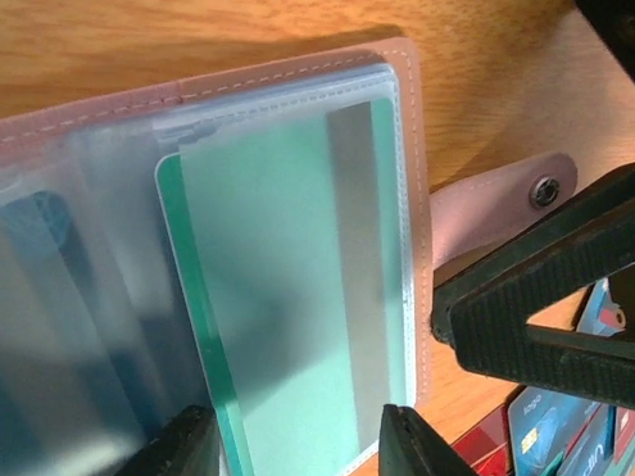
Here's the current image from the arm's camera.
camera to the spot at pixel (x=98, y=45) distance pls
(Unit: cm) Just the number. 7.8
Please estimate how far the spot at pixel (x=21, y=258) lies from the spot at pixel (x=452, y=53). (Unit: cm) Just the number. 10.9
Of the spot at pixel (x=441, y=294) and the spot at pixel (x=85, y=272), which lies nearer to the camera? spot at pixel (x=85, y=272)
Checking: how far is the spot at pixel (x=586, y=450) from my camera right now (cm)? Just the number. 25.2
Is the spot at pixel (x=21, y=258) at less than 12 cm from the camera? yes
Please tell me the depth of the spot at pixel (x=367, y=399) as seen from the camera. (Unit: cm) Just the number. 12.7
